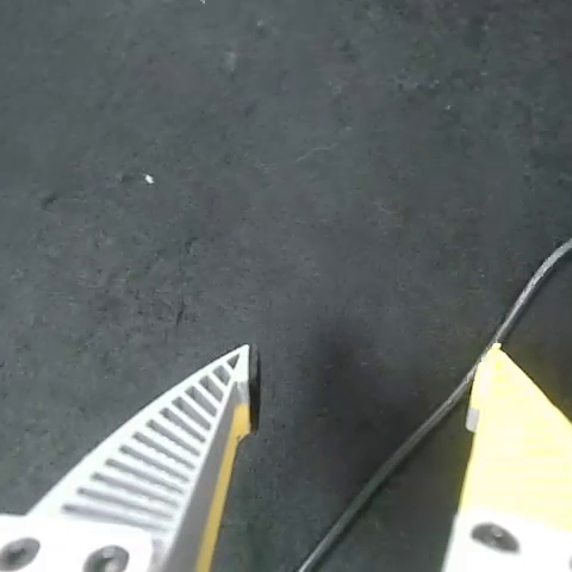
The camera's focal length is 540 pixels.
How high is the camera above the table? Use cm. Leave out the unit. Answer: 15.5
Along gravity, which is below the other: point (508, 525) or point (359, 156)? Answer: point (359, 156)
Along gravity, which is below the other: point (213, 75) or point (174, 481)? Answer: point (213, 75)
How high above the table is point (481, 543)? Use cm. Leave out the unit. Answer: 7.8
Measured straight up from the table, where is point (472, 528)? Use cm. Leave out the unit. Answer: 7.8
